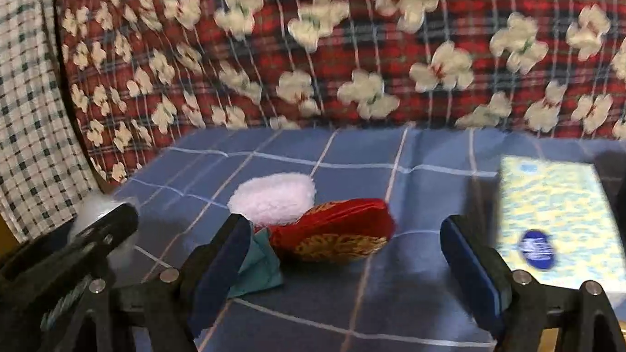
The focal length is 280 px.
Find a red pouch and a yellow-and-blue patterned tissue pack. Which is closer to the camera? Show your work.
Red pouch: pixel (344, 230), depth ~ 16.4 cm
Yellow-and-blue patterned tissue pack: pixel (558, 230), depth ~ 12.5 cm
Comparison: 12.5 < 16.4
Answer: yellow-and-blue patterned tissue pack
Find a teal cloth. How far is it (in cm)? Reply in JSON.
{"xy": [261, 267], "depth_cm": 17.4}
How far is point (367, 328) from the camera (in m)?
0.145
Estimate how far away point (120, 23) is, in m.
0.413
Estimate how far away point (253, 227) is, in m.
0.206
